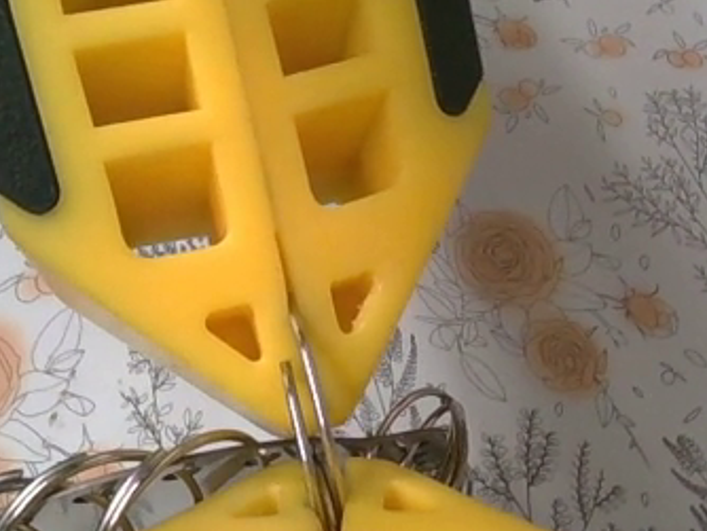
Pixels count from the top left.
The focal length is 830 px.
<question>Give the depth of the spot at (564, 191) relative to the camera. Use centimetres. Return JSON.</question>
<answer>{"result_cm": 33.1}</answer>
<question>How far away from the viewer does the spot at (291, 483) sit in centimetres? Return JSON.</question>
<answer>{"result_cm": 8.7}</answer>
<question>please estimate depth for the spot at (15, 379)
Use centimetres. Return JSON.</question>
<answer>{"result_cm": 27.0}</answer>
<question>Find out if the spot at (629, 468) is farther than 14 cm from the camera
Return JSON.</question>
<answer>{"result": true}</answer>
<question>please estimate depth for the spot at (111, 367)
Use centimetres. Return JSON.</question>
<answer>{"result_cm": 27.6}</answer>
<question>The spot at (236, 510) is how far from the camera in centimetres? Return JSON.</question>
<answer>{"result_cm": 8.1}</answer>
<question>Checking: how far is the spot at (331, 521) from my camera right now in centimetres? Return JSON.</question>
<answer>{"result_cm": 8.0}</answer>
